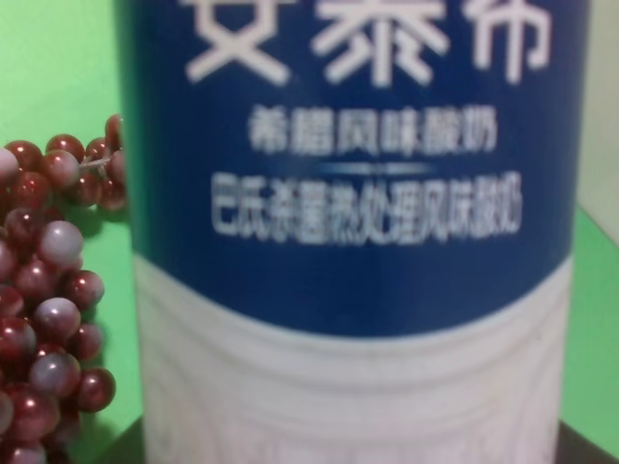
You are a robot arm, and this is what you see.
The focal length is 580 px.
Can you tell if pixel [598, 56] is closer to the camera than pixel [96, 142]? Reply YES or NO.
NO

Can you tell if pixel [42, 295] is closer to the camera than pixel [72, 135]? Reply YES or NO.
YES

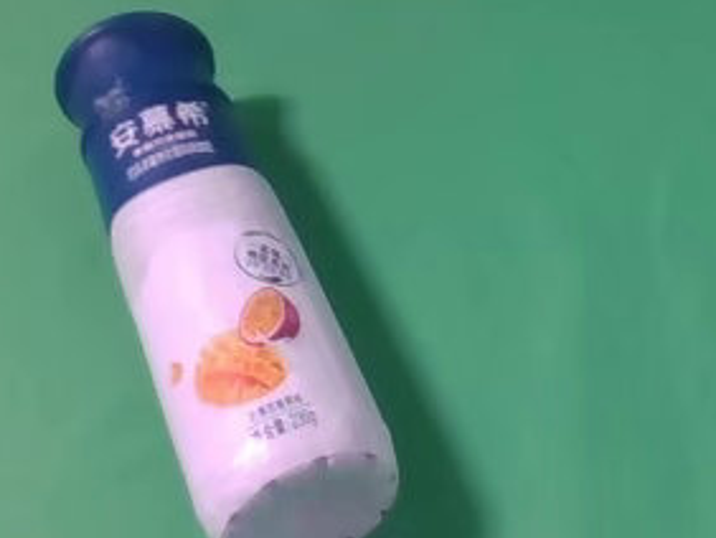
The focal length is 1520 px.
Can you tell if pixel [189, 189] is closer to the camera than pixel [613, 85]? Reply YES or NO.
YES

